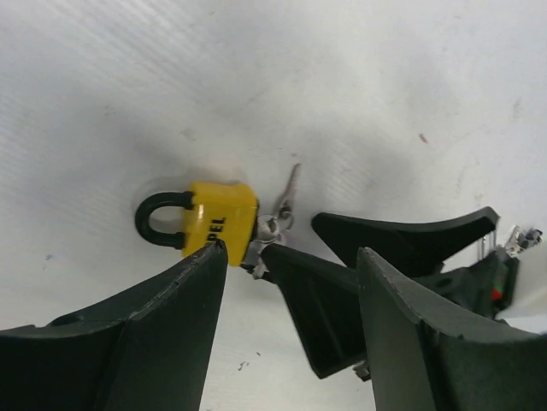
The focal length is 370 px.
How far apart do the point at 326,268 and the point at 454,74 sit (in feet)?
0.68

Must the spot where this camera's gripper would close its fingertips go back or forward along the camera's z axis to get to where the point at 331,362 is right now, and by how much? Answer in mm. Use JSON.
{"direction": "forward", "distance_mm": 50}

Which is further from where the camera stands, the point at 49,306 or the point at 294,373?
the point at 294,373

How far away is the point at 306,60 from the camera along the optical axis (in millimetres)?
230

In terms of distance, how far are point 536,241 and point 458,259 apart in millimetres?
142

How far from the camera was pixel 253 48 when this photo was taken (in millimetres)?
212

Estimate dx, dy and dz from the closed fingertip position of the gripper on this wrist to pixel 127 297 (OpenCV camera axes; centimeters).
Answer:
(-4.2, 0.4, -5.6)

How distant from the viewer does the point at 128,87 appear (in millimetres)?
192

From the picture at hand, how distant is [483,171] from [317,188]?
7.96 inches

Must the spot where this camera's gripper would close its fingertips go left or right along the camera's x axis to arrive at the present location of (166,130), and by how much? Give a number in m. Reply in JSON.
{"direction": "left", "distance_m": 0.065}

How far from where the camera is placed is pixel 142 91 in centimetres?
19.6

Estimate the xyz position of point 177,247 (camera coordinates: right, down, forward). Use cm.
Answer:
(-5.6, 2.5, 22.3)

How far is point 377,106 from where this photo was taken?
0.27m

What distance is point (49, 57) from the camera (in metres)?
0.17

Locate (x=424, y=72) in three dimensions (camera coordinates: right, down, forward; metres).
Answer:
(0.116, -0.102, 0.276)

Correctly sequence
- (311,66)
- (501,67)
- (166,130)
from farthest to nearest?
(501,67) → (311,66) → (166,130)

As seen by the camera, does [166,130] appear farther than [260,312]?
No

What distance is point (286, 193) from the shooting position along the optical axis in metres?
0.26

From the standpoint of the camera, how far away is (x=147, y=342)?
0.08 m

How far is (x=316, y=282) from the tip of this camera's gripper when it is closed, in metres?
0.06

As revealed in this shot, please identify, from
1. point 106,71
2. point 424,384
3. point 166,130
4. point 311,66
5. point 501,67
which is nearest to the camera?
point 424,384

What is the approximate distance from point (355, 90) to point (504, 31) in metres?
0.16

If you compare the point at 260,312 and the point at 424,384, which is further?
the point at 260,312

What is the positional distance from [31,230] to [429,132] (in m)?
0.28

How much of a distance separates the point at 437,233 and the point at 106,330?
204mm

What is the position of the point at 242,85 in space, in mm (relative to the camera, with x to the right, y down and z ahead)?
(-18, -70, 218)

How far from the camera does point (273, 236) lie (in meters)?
0.26
